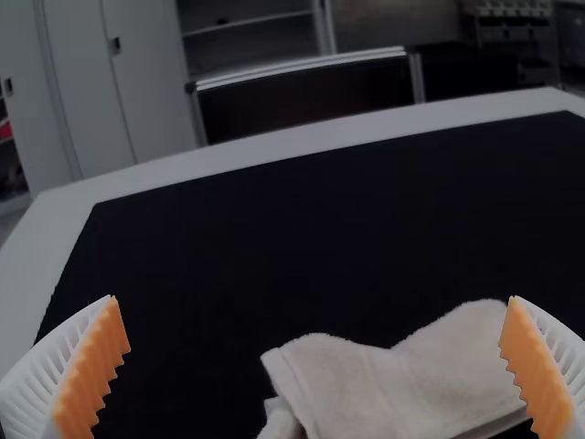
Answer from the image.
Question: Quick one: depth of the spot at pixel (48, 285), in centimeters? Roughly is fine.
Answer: Maybe 59 cm.

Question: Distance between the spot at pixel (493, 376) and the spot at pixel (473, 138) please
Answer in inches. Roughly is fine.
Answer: That's roughly 24 in.

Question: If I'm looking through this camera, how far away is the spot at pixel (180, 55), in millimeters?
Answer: Its depth is about 3172 mm.

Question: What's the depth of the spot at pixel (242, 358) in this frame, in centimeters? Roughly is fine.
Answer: Somewhere near 42 cm.

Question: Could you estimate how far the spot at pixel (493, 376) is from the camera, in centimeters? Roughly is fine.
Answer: The camera is 31 cm from the spot at pixel (493, 376).

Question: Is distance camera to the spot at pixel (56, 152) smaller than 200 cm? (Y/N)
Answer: N

